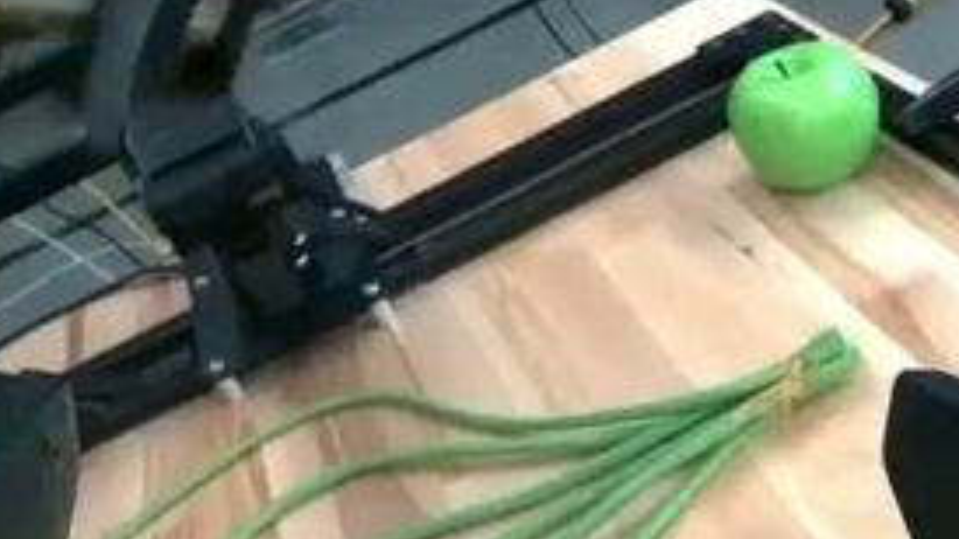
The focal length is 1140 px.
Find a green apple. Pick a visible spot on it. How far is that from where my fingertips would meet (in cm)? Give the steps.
Where the fingertips would meet: pixel (502, 415), depth ≈ 10.9 cm
Green apple: pixel (803, 99), depth ≈ 61.4 cm
Forward = object depth - fingertip depth = 61.4 - 10.9 = 50.5 cm
Right of the fingertips ≈ 21.3 cm
Down from the fingertips ≈ -8.5 cm
Distance = √(forward² + right² + down²) = √(50.5² + 21.3² + (-8.5)²) = 55.5 cm
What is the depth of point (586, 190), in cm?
72.6
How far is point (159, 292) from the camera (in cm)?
84.3
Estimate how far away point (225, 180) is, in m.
0.658
